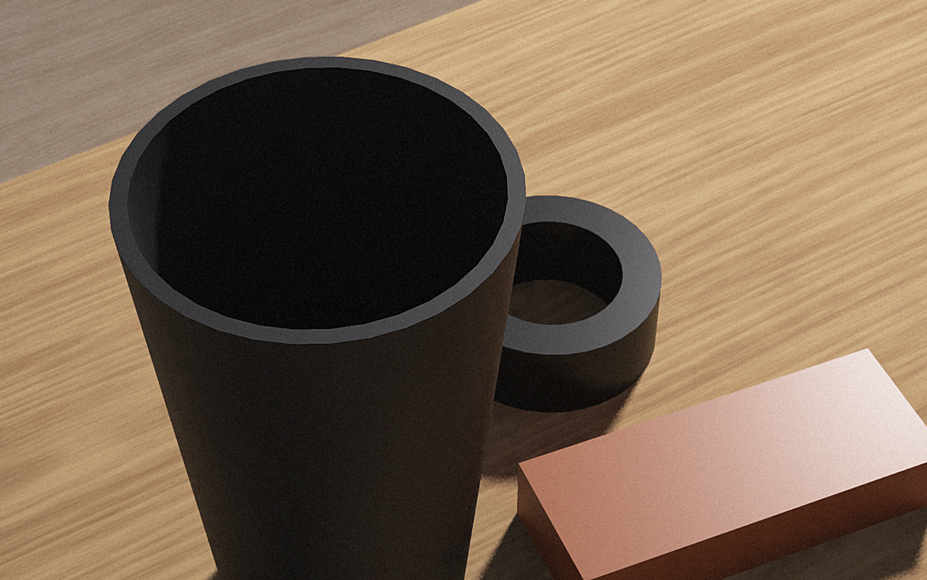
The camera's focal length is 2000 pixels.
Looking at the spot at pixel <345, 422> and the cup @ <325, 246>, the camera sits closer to the spot at pixel <345, 422>.
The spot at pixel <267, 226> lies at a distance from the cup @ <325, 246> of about 0.5 inches.
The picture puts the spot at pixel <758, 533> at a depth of 15.8 inches.
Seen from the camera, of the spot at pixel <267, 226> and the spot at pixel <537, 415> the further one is the spot at pixel <537, 415>.
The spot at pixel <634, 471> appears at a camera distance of 16.0 inches.
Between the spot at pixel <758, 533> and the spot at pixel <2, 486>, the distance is 6.3 inches.
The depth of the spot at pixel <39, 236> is 18.7 inches.
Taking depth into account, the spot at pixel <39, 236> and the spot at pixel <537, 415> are 5.1 inches apart.
